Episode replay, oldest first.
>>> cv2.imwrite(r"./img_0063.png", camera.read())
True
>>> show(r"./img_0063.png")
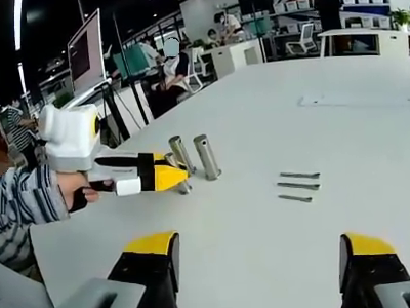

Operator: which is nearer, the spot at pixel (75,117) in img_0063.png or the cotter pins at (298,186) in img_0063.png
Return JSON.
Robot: {"value": "spot at pixel (75,117) in img_0063.png"}
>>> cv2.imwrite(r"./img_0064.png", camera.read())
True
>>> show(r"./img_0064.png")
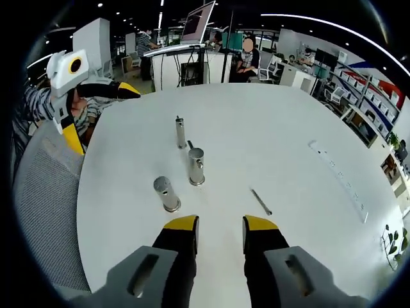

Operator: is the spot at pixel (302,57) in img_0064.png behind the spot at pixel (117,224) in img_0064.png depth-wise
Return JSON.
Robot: {"value": true}
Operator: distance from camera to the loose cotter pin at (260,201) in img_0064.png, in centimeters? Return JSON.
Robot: {"value_cm": 19.8}
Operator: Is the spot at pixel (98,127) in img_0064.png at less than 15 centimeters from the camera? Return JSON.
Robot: {"value": false}
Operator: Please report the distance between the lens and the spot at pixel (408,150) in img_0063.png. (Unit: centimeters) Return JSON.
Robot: {"value_cm": 20.0}
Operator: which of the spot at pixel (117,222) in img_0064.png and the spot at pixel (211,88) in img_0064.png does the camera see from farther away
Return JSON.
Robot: {"value": "spot at pixel (211,88) in img_0064.png"}
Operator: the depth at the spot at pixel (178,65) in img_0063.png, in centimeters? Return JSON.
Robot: {"value_cm": 246.9}
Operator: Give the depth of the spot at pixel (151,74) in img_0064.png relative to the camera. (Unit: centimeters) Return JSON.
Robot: {"value_cm": 283.3}
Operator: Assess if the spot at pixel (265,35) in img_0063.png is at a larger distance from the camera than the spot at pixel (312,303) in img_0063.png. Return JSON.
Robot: {"value": true}
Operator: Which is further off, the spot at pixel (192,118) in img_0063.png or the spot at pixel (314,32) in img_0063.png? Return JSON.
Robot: {"value": "spot at pixel (314,32) in img_0063.png"}
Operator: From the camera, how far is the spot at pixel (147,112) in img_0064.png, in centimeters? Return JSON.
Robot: {"value_cm": 34.6}
